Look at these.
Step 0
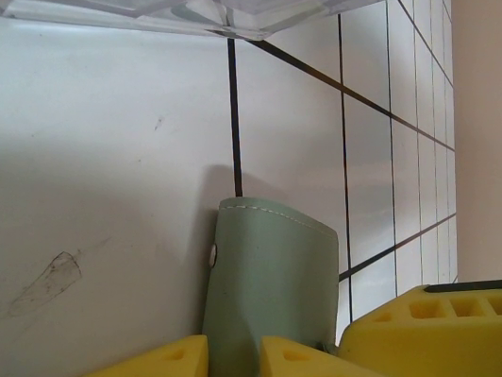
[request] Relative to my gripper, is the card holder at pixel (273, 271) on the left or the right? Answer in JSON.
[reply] {"estimate": "right"}
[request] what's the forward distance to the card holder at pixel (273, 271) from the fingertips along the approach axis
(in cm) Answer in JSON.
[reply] {"estimate_cm": 1.8}
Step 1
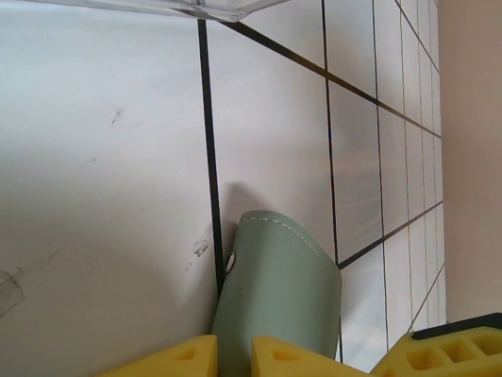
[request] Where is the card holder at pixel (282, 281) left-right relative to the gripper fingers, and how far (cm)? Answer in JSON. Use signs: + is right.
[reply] {"right_cm": 1.4}
